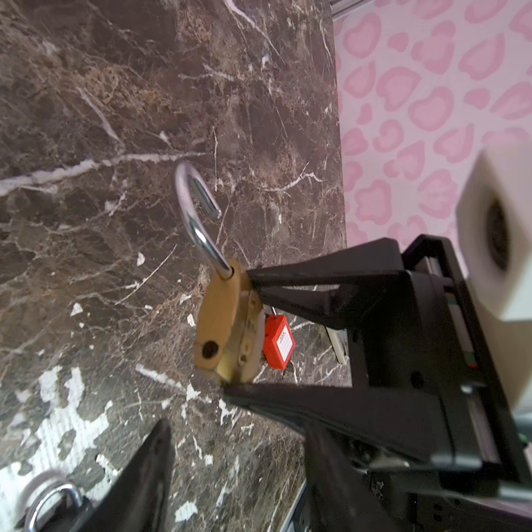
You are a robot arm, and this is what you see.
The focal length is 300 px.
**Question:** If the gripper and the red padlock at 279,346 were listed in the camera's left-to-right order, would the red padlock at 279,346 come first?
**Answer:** No

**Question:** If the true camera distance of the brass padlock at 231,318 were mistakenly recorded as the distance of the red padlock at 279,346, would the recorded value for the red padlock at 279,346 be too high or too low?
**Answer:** Too low

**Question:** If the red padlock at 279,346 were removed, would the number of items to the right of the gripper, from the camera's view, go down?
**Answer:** Yes

